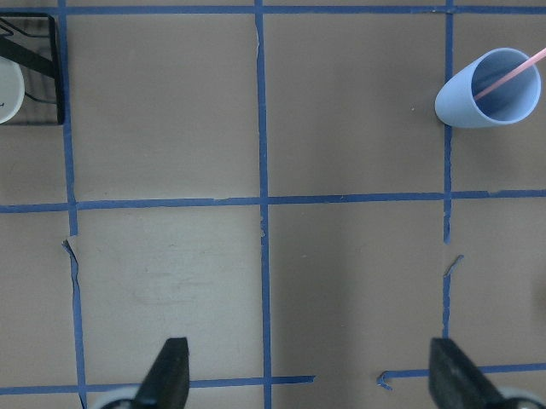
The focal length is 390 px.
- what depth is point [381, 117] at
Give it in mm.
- approx. 508 mm
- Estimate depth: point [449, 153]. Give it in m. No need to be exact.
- approx. 0.52 m
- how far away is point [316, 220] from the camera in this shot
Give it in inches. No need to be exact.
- approx. 20 in
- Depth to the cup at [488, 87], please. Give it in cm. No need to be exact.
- approx. 47 cm
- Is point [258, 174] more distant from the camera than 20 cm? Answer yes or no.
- yes
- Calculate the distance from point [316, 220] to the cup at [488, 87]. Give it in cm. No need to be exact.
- approx. 26 cm
